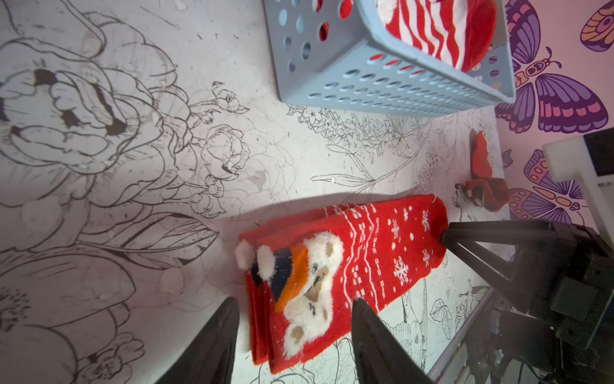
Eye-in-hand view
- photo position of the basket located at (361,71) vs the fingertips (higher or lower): Higher
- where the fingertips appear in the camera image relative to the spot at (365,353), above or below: Above
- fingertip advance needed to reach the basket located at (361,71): 7.2 cm
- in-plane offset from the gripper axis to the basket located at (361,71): Right 3.6 cm; up 8.8 cm
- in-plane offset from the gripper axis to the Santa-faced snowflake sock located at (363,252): Right 5.3 cm; down 3.2 cm
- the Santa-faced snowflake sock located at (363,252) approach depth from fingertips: 6.8 cm
